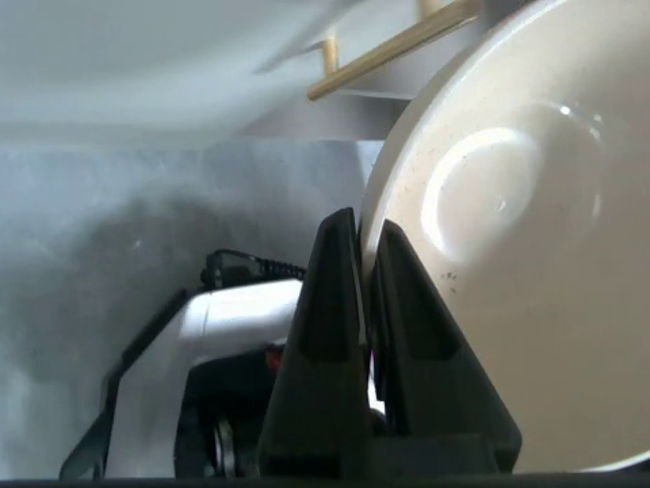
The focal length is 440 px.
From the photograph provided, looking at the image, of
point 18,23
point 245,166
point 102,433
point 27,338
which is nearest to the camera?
point 18,23

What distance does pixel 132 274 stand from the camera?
79.0 centimetres

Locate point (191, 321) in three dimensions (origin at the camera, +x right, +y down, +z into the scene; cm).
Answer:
(-18.5, 10.8, 61.0)

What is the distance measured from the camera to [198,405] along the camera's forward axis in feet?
2.09

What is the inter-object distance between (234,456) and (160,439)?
0.397ft

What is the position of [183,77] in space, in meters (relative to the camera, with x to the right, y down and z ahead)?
(-0.097, -0.113, 0.302)

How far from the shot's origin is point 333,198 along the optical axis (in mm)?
982

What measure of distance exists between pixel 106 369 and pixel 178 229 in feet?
0.91

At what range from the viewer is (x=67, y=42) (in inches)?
8.65

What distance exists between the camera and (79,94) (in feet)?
1.02

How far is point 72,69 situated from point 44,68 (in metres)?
0.01

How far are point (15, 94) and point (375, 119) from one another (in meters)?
0.66

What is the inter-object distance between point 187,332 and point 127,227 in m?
0.28

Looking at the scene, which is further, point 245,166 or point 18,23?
point 245,166

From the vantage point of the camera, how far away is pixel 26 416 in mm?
726

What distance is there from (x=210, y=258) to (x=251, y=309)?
9.7cm

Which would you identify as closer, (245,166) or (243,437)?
(243,437)

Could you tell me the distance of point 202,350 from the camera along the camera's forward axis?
2.034 feet

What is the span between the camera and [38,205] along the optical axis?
715 mm

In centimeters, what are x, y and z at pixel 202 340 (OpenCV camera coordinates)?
(-17.3, 13.6, 61.8)

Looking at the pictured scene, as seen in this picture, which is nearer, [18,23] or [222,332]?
[18,23]

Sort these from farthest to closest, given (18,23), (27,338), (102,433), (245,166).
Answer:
(245,166) → (27,338) → (102,433) → (18,23)

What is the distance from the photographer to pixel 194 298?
2.008 feet
